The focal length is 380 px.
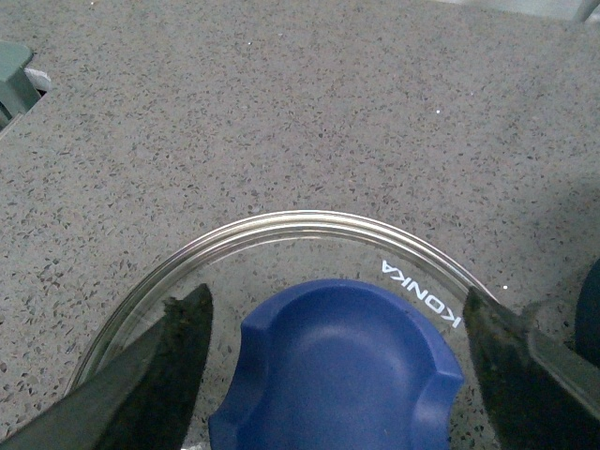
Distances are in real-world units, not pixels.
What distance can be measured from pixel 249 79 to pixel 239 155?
2.71 inches

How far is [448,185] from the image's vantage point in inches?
7.57

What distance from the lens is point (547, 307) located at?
15.5cm

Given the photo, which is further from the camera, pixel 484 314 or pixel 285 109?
pixel 285 109

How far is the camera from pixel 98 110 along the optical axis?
0.699ft

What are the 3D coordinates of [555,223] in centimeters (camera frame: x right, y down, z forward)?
(12.5, -0.4, 18.1)

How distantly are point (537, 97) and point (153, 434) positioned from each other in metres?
0.282

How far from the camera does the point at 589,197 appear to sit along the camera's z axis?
19.3 centimetres

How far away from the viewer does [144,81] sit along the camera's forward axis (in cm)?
23.1

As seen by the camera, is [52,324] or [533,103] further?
[533,103]

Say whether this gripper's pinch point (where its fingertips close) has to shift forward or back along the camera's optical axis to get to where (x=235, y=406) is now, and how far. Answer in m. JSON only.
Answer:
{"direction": "back", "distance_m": 0.019}

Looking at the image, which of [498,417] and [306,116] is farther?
[306,116]

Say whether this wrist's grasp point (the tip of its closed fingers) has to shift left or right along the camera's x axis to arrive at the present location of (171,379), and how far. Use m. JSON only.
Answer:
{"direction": "left", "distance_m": 0.036}

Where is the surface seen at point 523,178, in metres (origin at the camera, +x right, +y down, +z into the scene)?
(0.120, -0.028, 0.198)

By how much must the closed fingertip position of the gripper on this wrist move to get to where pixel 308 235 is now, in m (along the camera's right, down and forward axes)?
(-0.006, -0.016, 0.066)

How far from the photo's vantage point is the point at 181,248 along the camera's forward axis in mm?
153

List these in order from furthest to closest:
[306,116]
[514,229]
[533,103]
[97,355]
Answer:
[533,103] > [306,116] > [514,229] > [97,355]

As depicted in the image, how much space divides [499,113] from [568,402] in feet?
0.685

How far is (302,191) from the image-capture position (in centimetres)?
18.4

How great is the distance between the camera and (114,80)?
230mm

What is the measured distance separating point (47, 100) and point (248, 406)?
222mm

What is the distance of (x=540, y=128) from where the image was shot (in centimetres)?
22.4

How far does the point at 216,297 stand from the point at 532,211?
158 millimetres

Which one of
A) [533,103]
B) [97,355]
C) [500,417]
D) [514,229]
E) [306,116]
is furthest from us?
[533,103]

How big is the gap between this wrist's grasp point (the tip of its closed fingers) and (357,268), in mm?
60

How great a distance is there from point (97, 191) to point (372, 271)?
134 millimetres

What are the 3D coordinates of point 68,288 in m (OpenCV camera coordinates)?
(-0.092, 0.023, 0.149)
